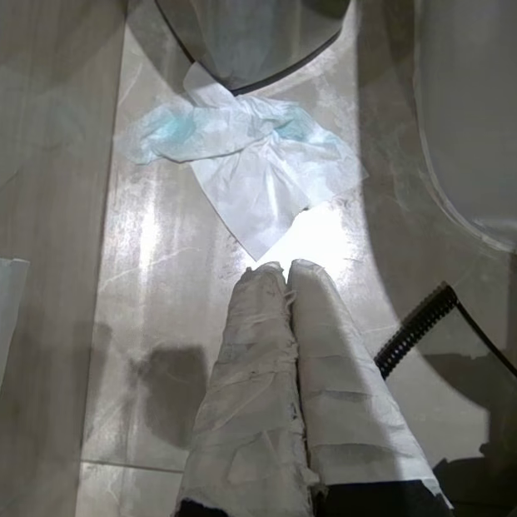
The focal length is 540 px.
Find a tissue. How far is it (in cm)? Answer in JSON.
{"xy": [275, 165], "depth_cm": 60.3}
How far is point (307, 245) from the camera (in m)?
0.611
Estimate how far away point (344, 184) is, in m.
0.612
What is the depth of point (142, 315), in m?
0.609
